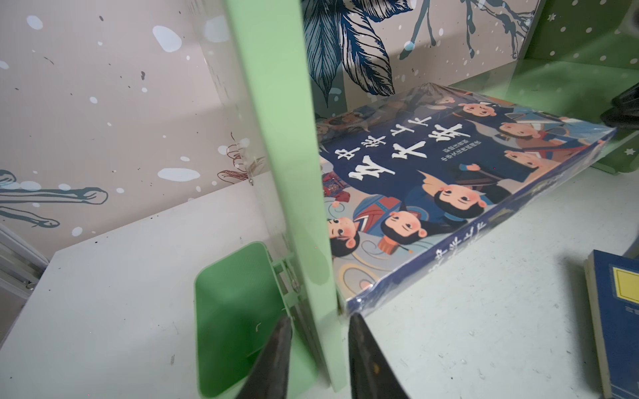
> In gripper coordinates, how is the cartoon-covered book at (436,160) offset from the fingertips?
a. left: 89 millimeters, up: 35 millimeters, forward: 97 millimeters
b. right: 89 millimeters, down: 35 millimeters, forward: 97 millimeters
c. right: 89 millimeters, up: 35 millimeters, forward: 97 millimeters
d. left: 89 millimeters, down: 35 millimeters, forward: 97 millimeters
c.
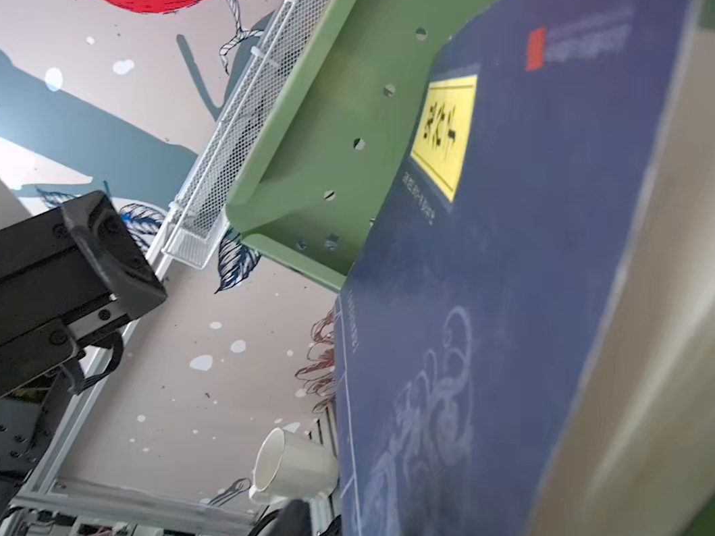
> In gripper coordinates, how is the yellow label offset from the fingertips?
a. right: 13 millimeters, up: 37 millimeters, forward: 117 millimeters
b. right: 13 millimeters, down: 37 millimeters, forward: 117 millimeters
a.
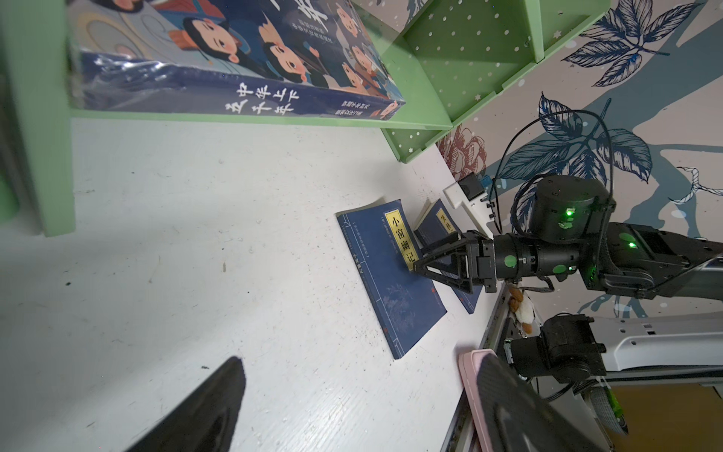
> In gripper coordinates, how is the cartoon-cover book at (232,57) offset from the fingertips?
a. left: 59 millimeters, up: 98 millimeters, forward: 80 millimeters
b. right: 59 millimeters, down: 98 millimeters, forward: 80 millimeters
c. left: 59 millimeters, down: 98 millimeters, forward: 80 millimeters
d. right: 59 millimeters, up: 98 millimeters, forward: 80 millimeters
a.
